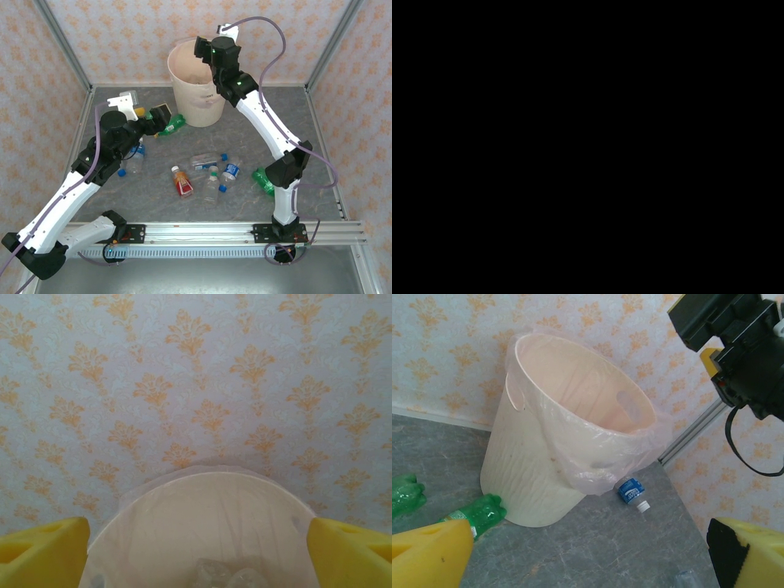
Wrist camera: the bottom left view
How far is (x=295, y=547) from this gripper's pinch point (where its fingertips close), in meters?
0.25

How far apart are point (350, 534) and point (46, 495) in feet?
1.75

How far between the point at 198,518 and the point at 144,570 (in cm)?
10.6

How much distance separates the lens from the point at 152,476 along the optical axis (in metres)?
0.43

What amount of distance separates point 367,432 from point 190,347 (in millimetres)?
303

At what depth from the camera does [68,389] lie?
1.140 ft

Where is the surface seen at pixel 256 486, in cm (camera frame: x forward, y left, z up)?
(30.1, -7.4, -6.0)

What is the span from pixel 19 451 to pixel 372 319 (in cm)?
55.9

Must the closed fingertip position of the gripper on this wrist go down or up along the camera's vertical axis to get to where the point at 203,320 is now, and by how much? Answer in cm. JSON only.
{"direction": "up", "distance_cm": 18.1}

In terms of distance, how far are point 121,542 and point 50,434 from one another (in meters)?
0.22

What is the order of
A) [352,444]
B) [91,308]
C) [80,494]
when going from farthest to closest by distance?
[80,494] > [352,444] > [91,308]

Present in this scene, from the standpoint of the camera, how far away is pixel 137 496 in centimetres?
32.4

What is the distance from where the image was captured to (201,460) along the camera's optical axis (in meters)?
0.41

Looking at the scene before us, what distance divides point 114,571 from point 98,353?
28.2 cm

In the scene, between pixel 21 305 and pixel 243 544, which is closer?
pixel 21 305

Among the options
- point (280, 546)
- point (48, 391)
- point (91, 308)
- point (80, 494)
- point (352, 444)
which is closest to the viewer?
point (91, 308)

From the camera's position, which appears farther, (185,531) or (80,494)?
(80,494)

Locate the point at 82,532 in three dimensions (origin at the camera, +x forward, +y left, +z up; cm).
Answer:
(8.8, 4.3, -3.5)

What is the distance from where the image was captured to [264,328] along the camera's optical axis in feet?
0.97

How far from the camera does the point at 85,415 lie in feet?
1.22

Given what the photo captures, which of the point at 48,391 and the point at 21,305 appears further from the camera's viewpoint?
the point at 48,391

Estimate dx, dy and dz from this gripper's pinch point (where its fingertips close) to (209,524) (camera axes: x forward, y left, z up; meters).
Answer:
(0.279, -0.016, -0.098)

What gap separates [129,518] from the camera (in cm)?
31.5

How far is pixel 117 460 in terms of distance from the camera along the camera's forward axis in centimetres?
41.6

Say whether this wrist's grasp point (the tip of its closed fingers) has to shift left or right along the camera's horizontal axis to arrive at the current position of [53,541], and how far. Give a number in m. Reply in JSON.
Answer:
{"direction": "left", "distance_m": 0.044}

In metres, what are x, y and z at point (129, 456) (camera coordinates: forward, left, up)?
(0.411, 0.118, -0.030)

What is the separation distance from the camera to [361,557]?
2.56 inches
